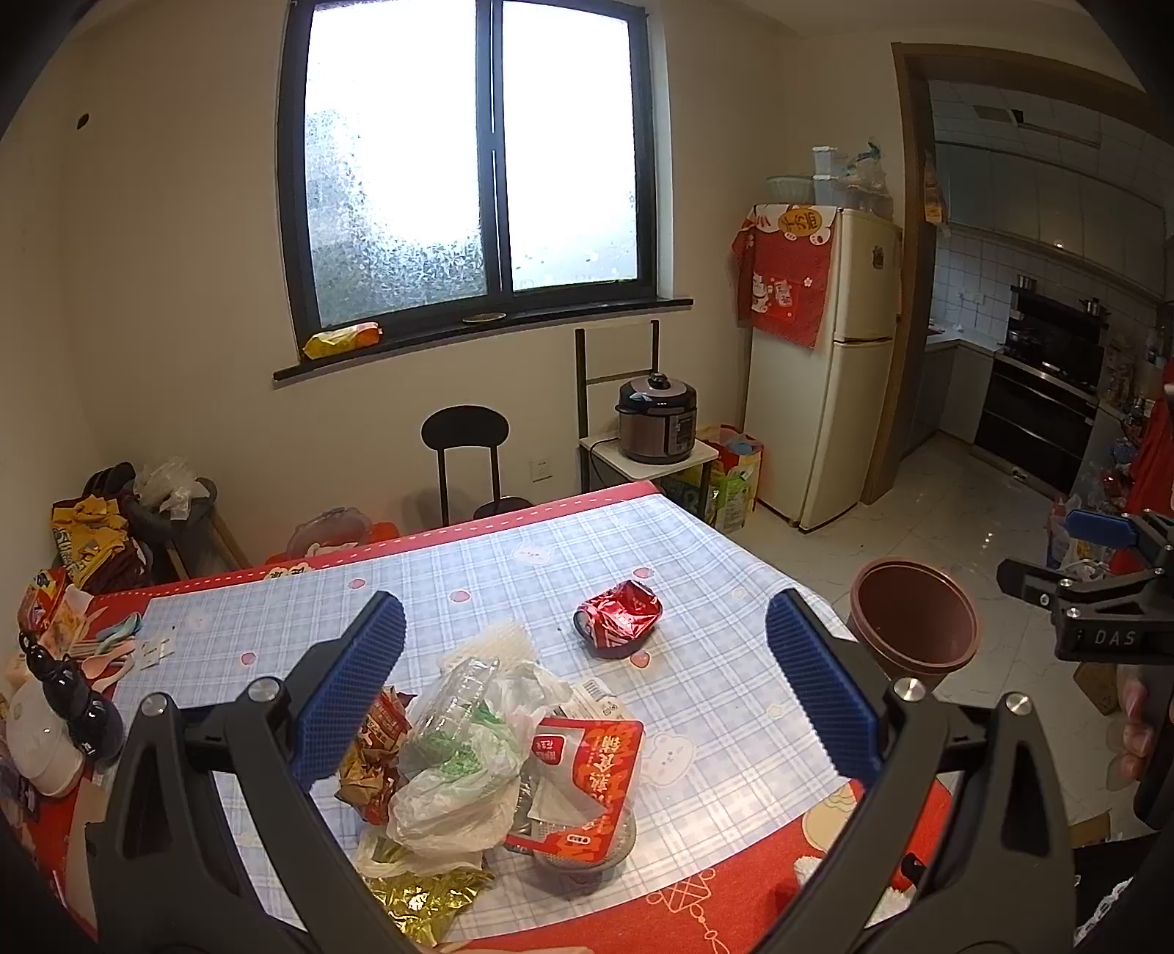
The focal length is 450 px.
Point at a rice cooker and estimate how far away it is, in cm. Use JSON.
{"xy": [656, 428], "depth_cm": 147.1}
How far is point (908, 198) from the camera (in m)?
1.288
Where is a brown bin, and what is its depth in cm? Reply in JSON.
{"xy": [917, 618], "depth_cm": 64.9}
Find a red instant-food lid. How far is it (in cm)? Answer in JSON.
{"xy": [587, 776], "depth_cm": 29.2}
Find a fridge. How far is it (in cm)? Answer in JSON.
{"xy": [821, 366], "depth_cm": 153.4}
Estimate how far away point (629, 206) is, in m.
1.632
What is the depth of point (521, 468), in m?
1.724
